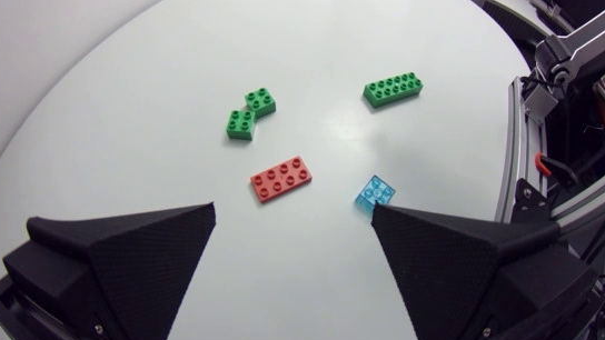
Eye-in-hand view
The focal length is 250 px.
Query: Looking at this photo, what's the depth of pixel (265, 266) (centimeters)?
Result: 24.8
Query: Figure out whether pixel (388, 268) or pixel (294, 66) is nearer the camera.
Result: pixel (388, 268)
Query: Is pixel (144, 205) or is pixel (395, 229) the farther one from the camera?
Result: pixel (144, 205)
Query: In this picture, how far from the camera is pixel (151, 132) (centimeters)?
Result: 31.2
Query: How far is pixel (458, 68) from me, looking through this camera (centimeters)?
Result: 39.7
